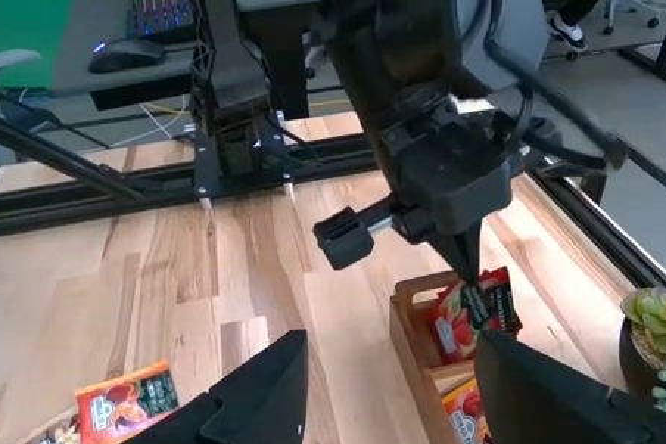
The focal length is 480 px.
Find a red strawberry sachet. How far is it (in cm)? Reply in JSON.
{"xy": [472, 309], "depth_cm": 36.9}
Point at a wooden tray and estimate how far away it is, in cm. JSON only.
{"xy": [432, 378], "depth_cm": 35.4}
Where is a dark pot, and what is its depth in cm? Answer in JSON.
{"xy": [638, 373], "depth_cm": 35.2}
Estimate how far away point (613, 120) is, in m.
2.534
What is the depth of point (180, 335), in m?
0.454
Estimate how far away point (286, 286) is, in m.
0.494
